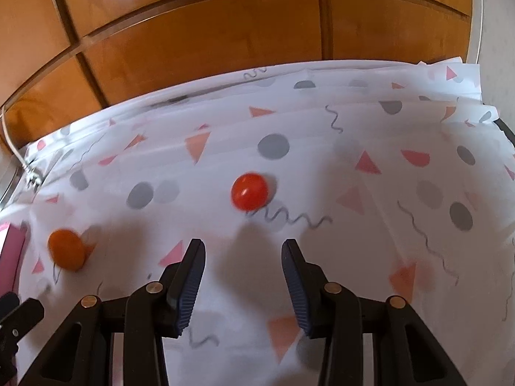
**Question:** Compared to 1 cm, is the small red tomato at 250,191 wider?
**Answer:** Yes

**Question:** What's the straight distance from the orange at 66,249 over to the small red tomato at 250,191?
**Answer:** Going straight from the orange at 66,249 to the small red tomato at 250,191 covers 16.8 cm.

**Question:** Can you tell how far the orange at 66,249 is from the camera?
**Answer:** The orange at 66,249 appears at a camera distance of 14.6 cm.

